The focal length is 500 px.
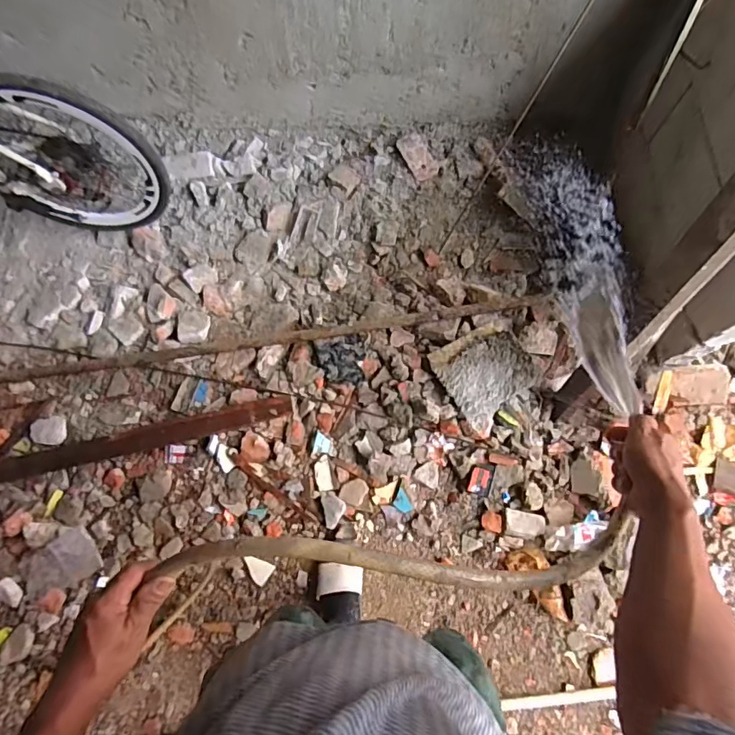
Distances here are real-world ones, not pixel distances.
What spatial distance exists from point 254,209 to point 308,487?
0.85 meters

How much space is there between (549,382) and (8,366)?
1.48 m

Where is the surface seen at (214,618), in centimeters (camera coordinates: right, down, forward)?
(-36.8, 60.4, 120.0)

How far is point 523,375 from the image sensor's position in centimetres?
126.4

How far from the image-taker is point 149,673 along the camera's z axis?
3.825 ft

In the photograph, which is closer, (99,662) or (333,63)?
(99,662)

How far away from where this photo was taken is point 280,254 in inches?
59.13

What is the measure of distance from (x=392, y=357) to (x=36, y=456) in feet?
3.19

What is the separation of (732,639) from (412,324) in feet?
3.53

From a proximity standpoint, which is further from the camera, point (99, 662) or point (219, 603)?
point (219, 603)

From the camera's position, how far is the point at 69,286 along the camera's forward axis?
1457 mm

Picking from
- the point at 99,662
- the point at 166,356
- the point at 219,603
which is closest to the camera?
the point at 99,662

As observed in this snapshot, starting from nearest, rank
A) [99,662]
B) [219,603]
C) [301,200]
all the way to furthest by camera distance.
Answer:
[99,662], [219,603], [301,200]

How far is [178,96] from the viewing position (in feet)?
4.85

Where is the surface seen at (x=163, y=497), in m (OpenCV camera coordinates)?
(-0.522, 0.334, 1.274)

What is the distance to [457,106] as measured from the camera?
1.53 m

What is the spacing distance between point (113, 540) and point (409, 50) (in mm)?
1509

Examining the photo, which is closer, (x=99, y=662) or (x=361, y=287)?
(x=99, y=662)

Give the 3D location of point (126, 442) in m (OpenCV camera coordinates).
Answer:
(-0.636, 0.197, 1.316)

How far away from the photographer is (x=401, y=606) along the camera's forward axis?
120.2 cm

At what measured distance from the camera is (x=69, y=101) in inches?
42.22

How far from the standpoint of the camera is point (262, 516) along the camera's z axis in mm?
1263

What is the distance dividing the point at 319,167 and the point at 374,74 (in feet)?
1.00
